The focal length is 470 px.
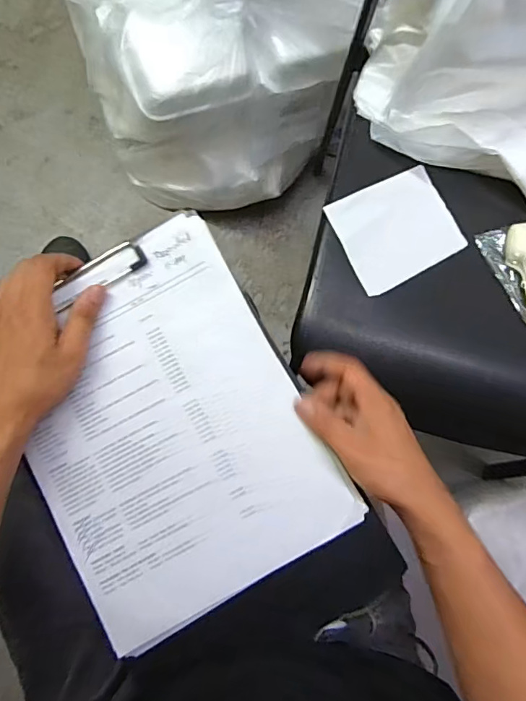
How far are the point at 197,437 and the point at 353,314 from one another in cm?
24.1

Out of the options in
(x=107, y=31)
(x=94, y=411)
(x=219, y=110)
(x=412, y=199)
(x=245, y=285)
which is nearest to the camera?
(x=94, y=411)

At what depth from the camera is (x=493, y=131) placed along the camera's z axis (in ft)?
1.86

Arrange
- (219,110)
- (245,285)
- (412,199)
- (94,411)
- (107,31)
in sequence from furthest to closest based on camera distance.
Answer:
(245,285) → (219,110) → (107,31) → (412,199) → (94,411)

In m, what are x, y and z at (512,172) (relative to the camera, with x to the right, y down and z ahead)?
(0.287, -0.204, 0.545)

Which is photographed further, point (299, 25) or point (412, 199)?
point (299, 25)

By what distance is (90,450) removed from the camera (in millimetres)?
387

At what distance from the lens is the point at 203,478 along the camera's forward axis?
0.38 metres

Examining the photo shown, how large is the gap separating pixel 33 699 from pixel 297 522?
11.26 inches

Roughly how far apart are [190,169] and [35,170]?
0.38m

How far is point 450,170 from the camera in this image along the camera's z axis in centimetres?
57.8

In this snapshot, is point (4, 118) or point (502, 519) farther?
point (4, 118)

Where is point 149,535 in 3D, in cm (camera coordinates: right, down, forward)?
(-9.1, 14.8, 38.0)

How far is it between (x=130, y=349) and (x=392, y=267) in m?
0.31

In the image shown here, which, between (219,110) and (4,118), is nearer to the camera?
(219,110)

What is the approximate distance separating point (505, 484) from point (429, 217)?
0.57m

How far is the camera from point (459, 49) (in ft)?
1.45

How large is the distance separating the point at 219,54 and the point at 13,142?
0.60 m

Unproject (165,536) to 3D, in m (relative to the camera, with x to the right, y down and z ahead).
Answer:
(-0.078, 0.149, 0.379)

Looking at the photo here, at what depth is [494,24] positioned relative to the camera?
1.409ft

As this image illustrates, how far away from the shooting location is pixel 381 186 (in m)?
0.56

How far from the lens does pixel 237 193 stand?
0.88m

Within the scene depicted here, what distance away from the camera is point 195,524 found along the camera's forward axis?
1.247 feet
